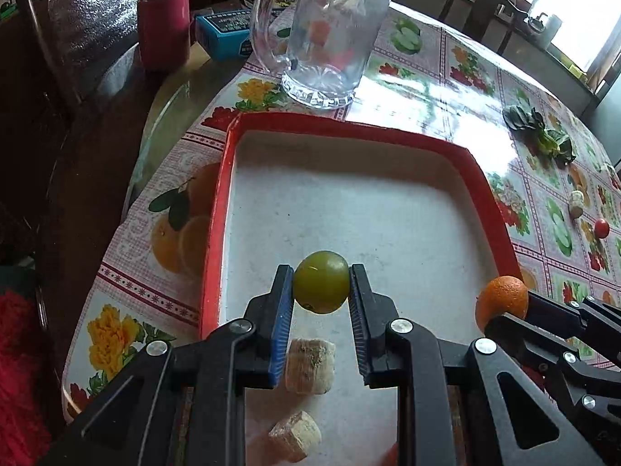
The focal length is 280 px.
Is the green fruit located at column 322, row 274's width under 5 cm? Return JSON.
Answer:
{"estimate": true}
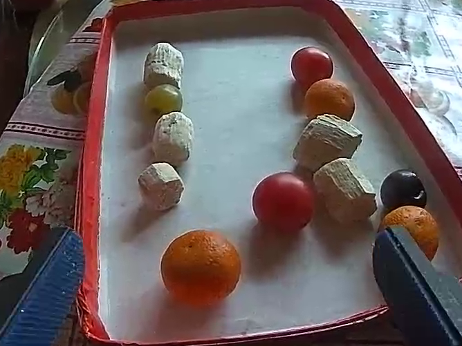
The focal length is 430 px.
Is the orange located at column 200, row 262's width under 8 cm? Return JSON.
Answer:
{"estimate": true}
